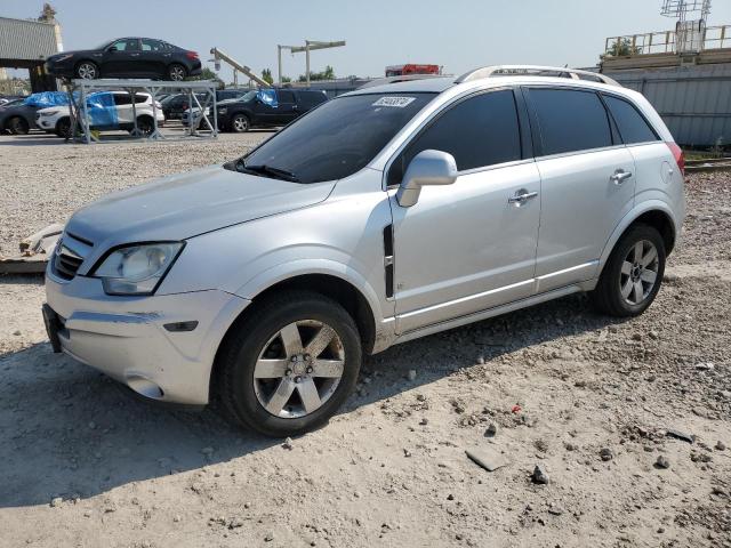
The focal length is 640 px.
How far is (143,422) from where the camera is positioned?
3371 mm

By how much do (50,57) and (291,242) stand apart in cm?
1988

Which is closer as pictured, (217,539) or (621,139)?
(217,539)

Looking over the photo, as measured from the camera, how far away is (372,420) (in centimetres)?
344

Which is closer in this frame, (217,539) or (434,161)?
(217,539)

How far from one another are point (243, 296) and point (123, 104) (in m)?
21.5

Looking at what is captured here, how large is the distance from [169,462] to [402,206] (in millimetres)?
1729

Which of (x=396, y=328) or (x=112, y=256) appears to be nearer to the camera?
(x=112, y=256)

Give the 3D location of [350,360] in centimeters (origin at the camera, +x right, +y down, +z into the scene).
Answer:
(-8, 45, 331)

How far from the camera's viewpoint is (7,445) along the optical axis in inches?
123

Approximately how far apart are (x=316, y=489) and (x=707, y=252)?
18.0ft

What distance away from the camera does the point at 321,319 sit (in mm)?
3143

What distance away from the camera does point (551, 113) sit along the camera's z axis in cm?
422

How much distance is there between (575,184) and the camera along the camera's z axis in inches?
163

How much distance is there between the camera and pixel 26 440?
319 cm

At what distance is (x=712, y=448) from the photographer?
3.17 meters

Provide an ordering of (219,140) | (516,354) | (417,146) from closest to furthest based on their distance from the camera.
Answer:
(417,146), (516,354), (219,140)

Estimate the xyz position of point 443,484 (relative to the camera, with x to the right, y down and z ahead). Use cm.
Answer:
(35, 95, 288)

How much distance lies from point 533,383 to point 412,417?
0.87 meters

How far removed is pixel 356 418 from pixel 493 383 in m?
0.93

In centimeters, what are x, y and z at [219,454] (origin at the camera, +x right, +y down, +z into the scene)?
(-71, 89, 312)

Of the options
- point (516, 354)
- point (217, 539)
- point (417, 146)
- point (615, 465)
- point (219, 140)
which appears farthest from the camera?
point (219, 140)

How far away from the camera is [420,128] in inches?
141
